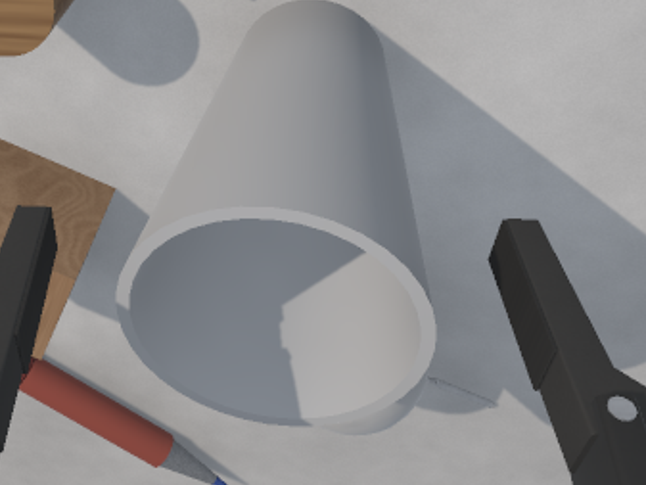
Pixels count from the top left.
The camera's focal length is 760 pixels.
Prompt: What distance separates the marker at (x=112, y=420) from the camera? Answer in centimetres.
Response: It's 37.1 centimetres away.

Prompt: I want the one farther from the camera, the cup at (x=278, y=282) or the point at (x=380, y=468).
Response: The farther one is the point at (x=380, y=468).

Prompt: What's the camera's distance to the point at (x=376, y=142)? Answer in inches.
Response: The depth is 7.0 inches.

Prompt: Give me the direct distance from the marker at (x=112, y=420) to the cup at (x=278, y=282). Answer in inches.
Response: Best guess: 7.8 inches.

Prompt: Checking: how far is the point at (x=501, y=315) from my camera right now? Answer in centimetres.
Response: The depth is 32.1 centimetres.

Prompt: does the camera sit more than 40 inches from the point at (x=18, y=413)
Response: no

